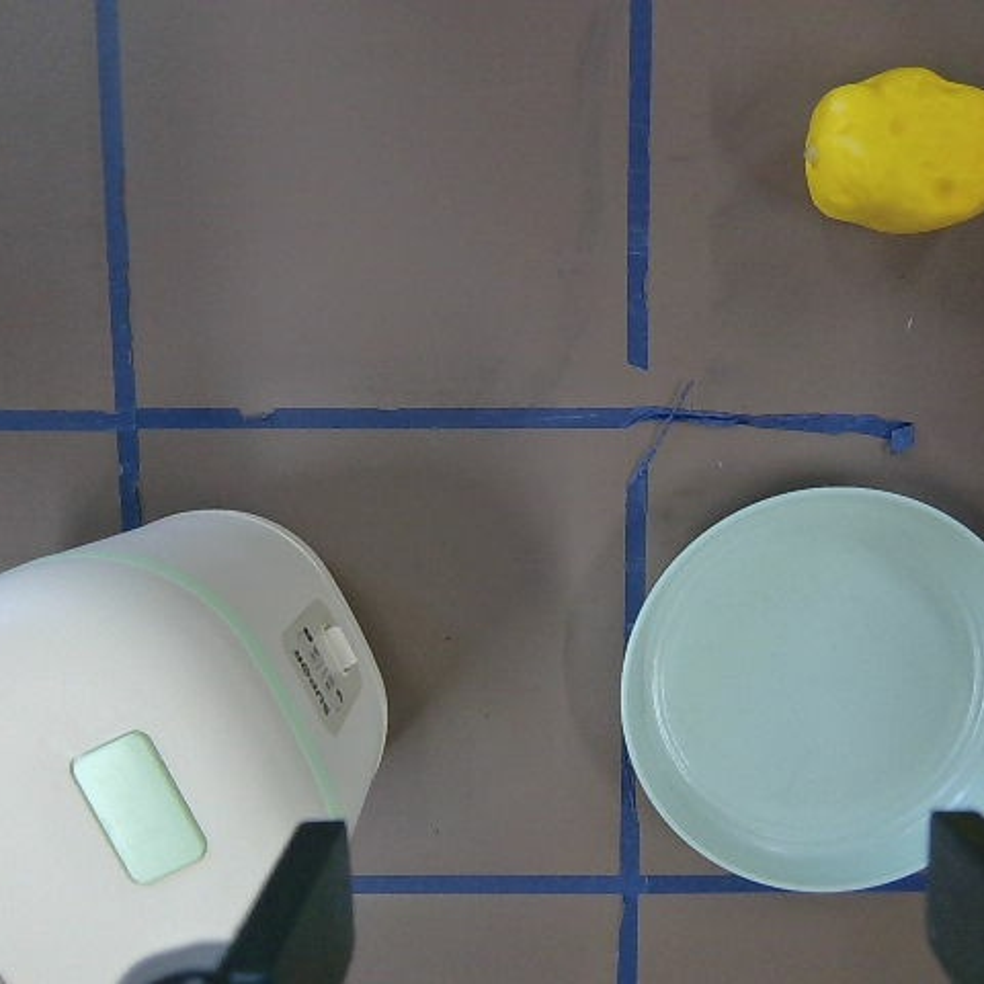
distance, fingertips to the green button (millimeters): 192
